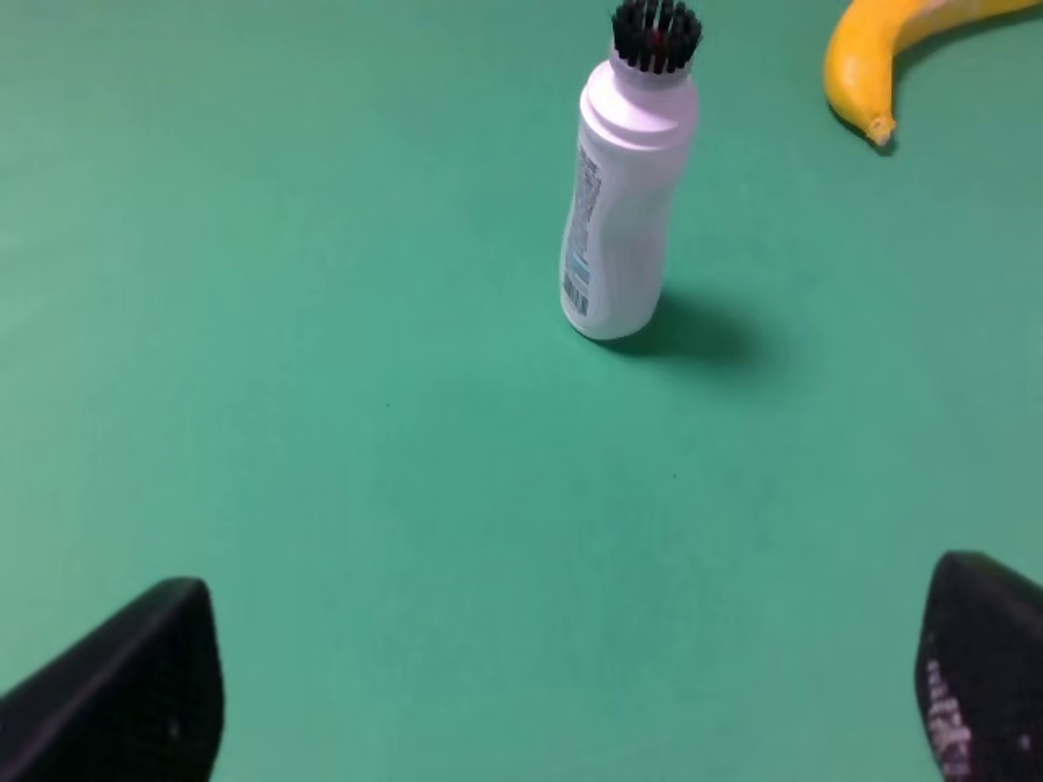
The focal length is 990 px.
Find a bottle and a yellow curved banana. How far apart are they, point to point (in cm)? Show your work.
Bottle: pixel (639, 101), depth ~ 32.5 cm
Yellow curved banana: pixel (874, 31), depth ~ 50.0 cm
Gap across the image ~ 16.2 cm
Depth gap = 50.0 - 32.5 = 17.5 cm
Straight-line distance = sqrt(gap across the image**2 + depth gap**2) = sqrt(16.2**2 + 17.5**2) = 23.8 cm
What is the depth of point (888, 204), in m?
0.474
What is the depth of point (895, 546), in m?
0.381
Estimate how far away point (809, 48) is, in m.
0.533
